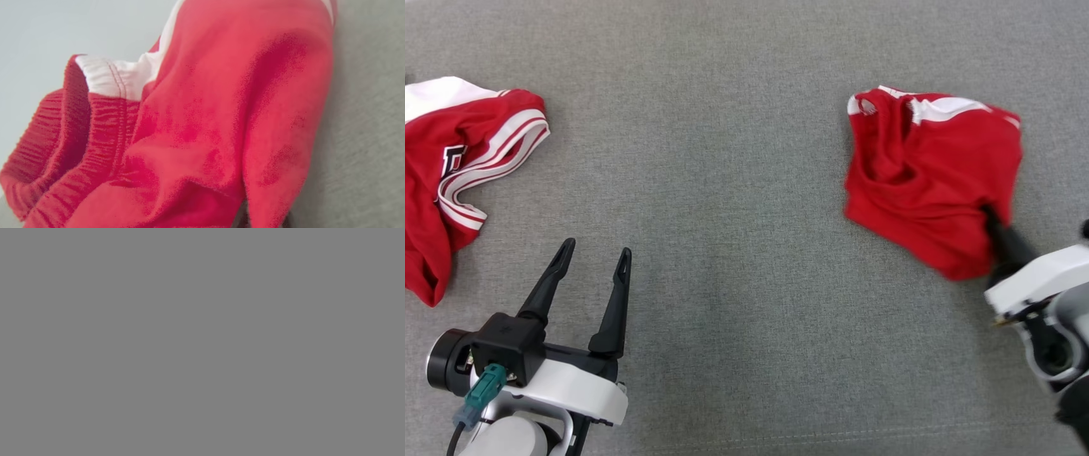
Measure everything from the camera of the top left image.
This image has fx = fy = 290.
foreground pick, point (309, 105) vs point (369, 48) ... point (309, 105)
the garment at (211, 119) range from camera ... 11 cm
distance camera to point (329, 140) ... 11 cm
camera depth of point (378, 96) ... 11 cm
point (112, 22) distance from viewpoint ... 55 cm
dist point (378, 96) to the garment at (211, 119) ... 6 cm
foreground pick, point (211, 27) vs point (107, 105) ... point (211, 27)
